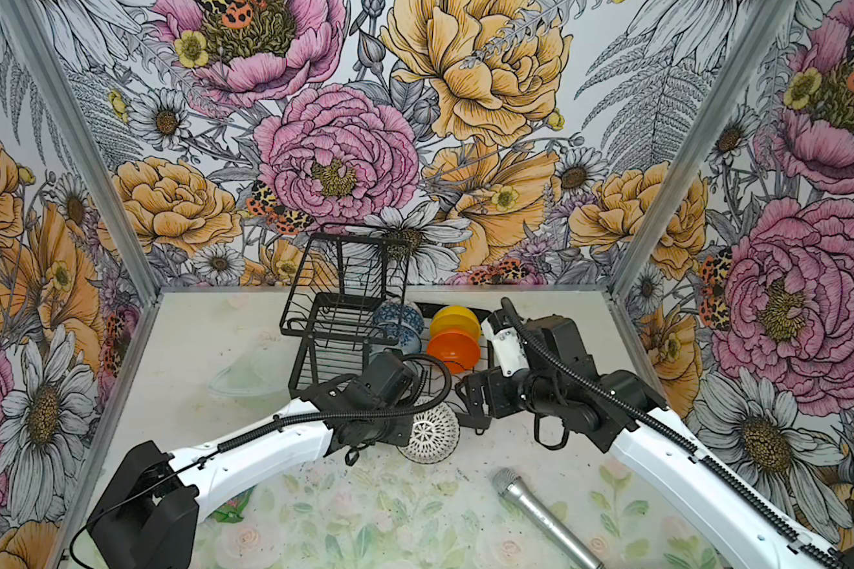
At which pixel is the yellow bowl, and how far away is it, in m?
(451, 316), 1.051 m
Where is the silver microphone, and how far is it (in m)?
(510, 483), 0.872 m
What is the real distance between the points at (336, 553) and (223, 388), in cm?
42.1
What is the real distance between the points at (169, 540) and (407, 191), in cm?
84.9
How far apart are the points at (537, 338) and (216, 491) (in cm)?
39.4
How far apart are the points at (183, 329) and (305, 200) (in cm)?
41.4
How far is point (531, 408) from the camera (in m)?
0.649
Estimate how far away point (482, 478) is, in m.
0.923
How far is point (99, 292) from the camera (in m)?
1.050
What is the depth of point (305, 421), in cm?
54.9
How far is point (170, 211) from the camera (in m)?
1.106
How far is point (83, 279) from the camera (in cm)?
99.2
